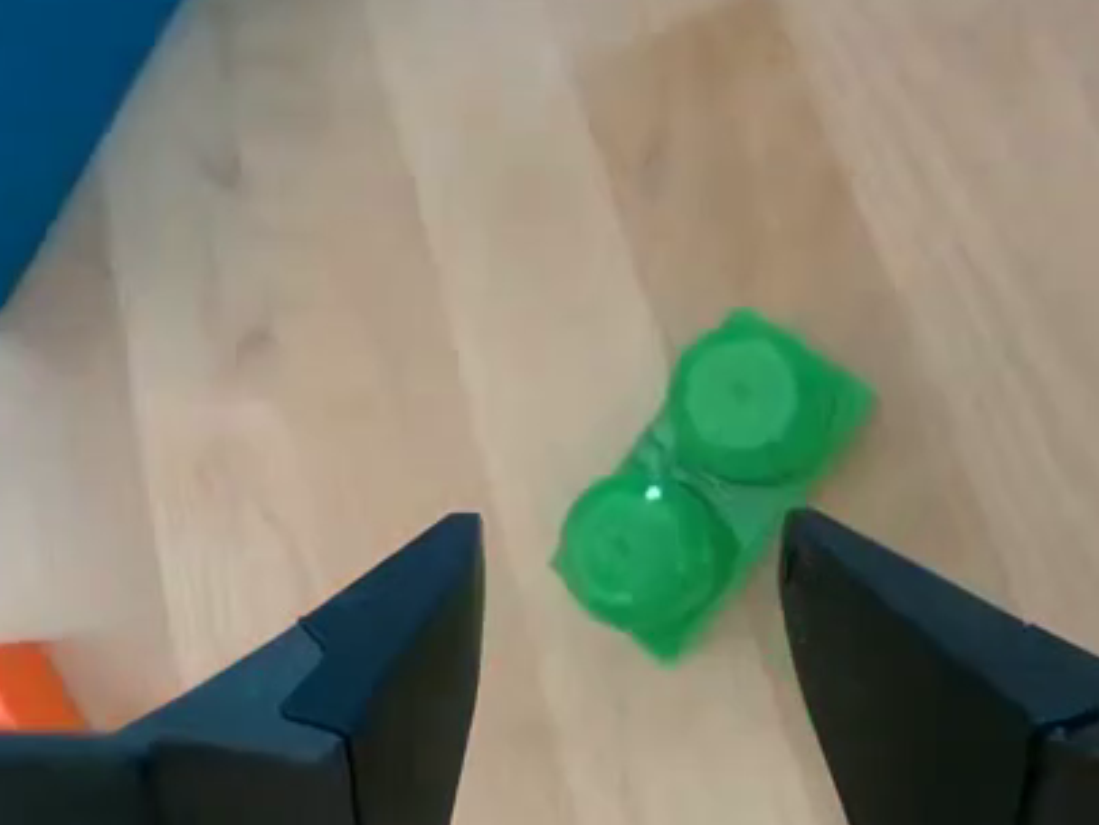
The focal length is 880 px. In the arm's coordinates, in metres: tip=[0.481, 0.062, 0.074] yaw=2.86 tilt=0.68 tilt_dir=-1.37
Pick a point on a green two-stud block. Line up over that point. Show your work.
Green two-stud block: pixel (709, 470)
Where the gripper would land: (715, 585)
Gap right in the image ≈ 0.000 m
Gap up in the image ≈ 0.022 m
Image right, in the arm's axes = (cos(yaw), sin(yaw)) = (cos(2.86), sin(2.86)) = (-0.961, 0.278)
Image up, in the arm's axes = (-sin(yaw), cos(yaw)) = (-0.278, -0.961)
Move = gap right × image right + gap up × image up = 0.000 × (-0.961, 0.278) + 0.022 × (-0.278, -0.961) = (-0.006, -0.021) m
New position = tip + move = (0.481, 0.062) + (-0.006, -0.021) = (0.475, 0.041) m
Distance to move = √((-0.006)² + (-0.021)²) = 0.022 m
Lined up before the move (within 0.02 m)? 0.022 ≥ 0.02, so no
